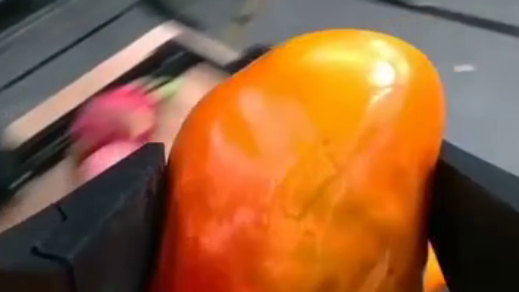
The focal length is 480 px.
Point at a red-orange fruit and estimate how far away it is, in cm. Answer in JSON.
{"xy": [300, 187], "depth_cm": 8.2}
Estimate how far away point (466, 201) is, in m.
0.080
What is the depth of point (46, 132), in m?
0.719
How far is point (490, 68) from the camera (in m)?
1.779
